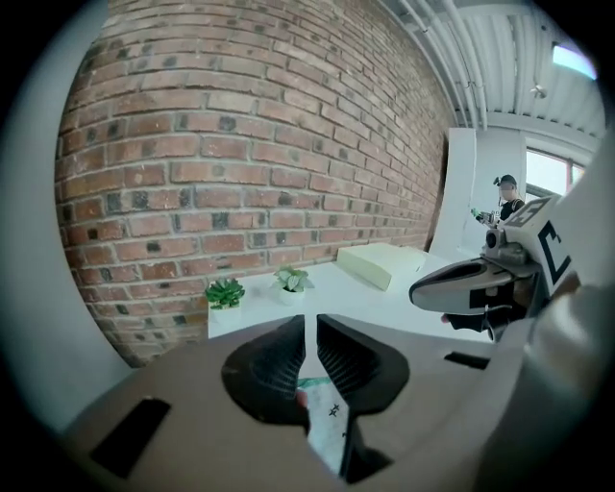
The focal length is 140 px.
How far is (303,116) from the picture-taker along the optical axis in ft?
1.102

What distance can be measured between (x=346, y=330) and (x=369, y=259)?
429mm

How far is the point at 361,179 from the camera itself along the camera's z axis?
528 millimetres

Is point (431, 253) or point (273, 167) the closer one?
point (273, 167)

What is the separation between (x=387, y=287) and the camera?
394 millimetres

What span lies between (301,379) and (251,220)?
362 millimetres

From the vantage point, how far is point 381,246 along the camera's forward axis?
647 millimetres

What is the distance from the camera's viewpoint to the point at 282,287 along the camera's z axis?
0.313m

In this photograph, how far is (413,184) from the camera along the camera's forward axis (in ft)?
2.559

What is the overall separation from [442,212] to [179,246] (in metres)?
1.818

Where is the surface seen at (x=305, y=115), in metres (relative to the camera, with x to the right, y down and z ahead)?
(-0.012, -0.373, 0.337)

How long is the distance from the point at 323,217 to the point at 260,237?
22.0 cm

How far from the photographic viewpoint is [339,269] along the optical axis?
52.3cm

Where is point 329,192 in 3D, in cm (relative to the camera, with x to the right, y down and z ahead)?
(6.8, -17.7, 47.3)

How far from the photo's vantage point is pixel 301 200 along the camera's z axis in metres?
0.428

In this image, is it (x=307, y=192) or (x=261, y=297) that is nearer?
(x=261, y=297)

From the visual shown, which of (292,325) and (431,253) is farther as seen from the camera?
(431,253)

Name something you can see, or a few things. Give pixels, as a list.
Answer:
- pouch [327, 430]
